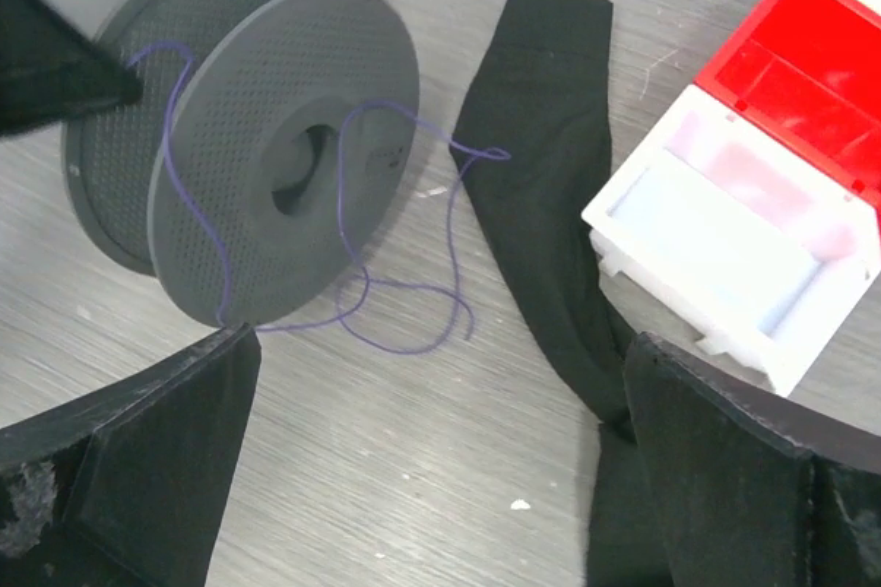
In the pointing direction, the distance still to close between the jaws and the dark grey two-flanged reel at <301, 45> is 183 mm.
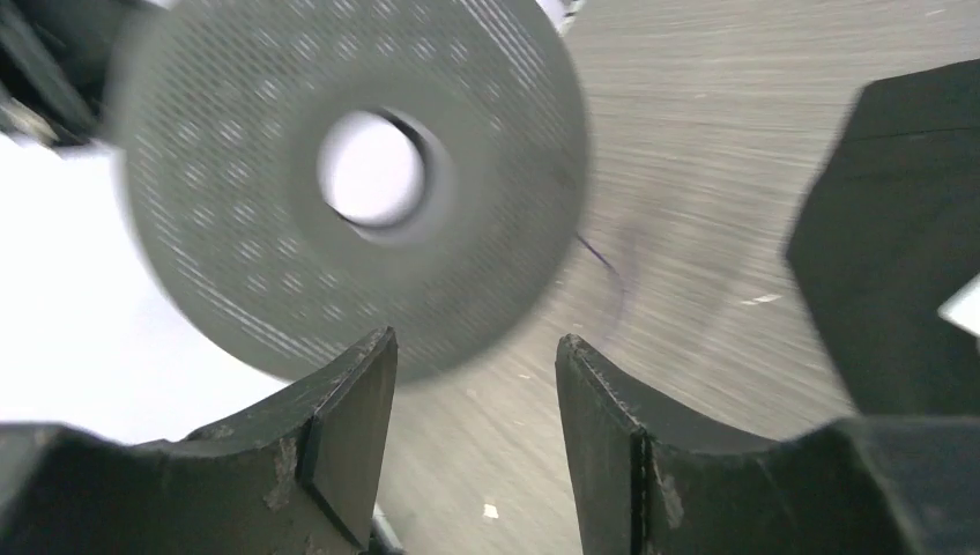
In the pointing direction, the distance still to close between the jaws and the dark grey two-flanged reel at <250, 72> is 92 mm.
